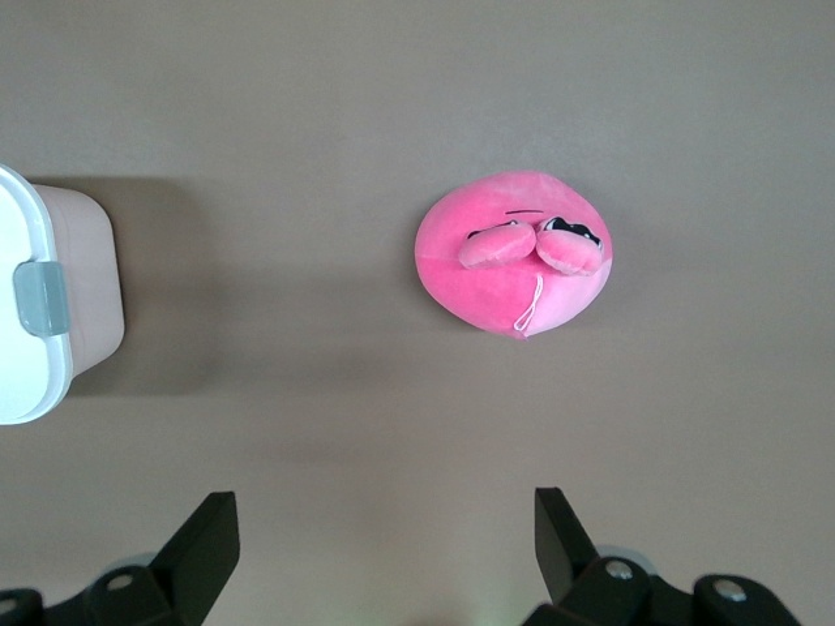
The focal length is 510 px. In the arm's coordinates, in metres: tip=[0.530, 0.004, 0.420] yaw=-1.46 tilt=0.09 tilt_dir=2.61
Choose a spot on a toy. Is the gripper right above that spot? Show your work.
Toy: pixel (512, 248)
Spot straight below the gripper: (427, 298)
Offset right in the image ≈ 0.071 m
Offset up in the image ≈ 0.067 m
Image right, in the arm's axes = (cos(yaw), sin(yaw)) = (cos(-1.46), sin(-1.46)) = (0.111, -0.994)
Image up, in the arm's axes = (-sin(yaw), cos(yaw)) = (0.994, 0.111)
Move = offset right × image right + offset up × image up = 0.071 × (0.111, -0.994) + 0.067 × (0.994, 0.111) = (0.074, -0.063) m
New position = tip + move = (0.530, 0.004) + (0.074, -0.063) = (0.604, -0.059) m
Distance to move = √(0.074² + (-0.063)²) = 0.097 m
Lined up (within 0.02 m)? 0.097 ≥ 0.02, so no
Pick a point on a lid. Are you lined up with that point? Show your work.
Lid: pixel (35, 361)
Spot straight below the gripper: (427, 298)
Offset right in the image ≈ -0.338 m
Offset up in the image ≈ -0.028 m
Image right, in the arm's axes = (cos(yaw), sin(yaw)) = (cos(-1.46), sin(-1.46)) = (0.111, -0.994)
Image up, in the arm's axes = (-sin(yaw), cos(yaw)) = (0.994, 0.111)
Move = offset right × image right + offset up × image up = -0.338 × (0.111, -0.994) + (-0.028) × (0.994, 0.111) = (-0.065, 0.333) m
New position = tip + move = (0.530, 0.004) + (-0.065, 0.333) = (0.465, 0.337) m
Distance to move = √((-0.065)² + 0.333²) = 0.339 m
Lined up (within 0.02 m)? 0.339 ≥ 0.02, so no
